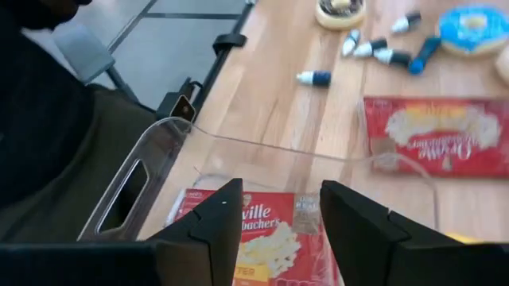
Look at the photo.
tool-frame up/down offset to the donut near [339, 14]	Up: 4.3 inches.
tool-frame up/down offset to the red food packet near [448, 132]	Down: 1.3 inches.
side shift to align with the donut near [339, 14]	Right: 4.9 inches.
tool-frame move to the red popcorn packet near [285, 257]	Right: 0.7 inches, down: 5.2 inches, forward: 3.8 inches.
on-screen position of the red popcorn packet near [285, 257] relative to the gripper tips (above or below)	Below.
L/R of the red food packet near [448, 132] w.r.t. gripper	Right.
